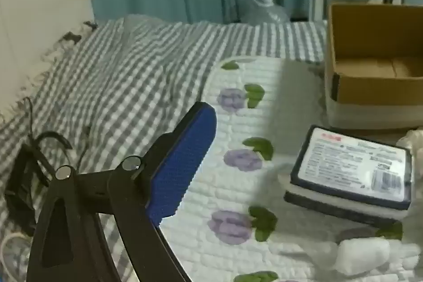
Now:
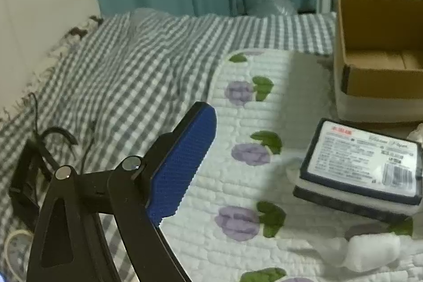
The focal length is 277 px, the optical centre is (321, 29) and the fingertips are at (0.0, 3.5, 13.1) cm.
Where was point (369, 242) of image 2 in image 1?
[359, 245]
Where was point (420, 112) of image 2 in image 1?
[409, 119]
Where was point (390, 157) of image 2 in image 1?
[379, 162]
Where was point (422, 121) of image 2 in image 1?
[411, 127]
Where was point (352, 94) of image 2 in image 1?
[342, 101]
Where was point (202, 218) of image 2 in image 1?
[195, 222]
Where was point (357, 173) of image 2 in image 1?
[346, 178]
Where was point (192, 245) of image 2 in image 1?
[184, 248]
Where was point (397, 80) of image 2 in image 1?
[385, 87]
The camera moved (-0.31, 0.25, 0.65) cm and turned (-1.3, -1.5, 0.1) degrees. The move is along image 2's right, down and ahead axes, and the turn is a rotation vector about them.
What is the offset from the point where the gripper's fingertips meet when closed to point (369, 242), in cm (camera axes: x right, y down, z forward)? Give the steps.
In image 1: (359, 245)
Lens distortion: too large to triangulate
Estimated depth ≈ 18.2 cm
Right of the camera ≈ 4.1 cm
Down from the camera ≈ 18.1 cm
From the fingertips = (right, down, depth) - fingertips = (4.1, 18.1, 18.2) - (0.0, 3.5, 13.1) = (4.1, 14.6, 5.1) cm
Between the fingers? no
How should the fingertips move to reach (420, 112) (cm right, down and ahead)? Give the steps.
In image 1: (409, 119)
Lens distortion: too large to triangulate
Estimated depth ≈ 32.3 cm
Right of the camera ≈ 12.5 cm
Down from the camera ≈ 10.4 cm
From the fingertips = (right, down, depth) - fingertips = (12.5, 10.4, 32.3) - (0.0, 3.5, 13.1) = (12.5, 6.9, 19.2) cm
Between the fingers? no
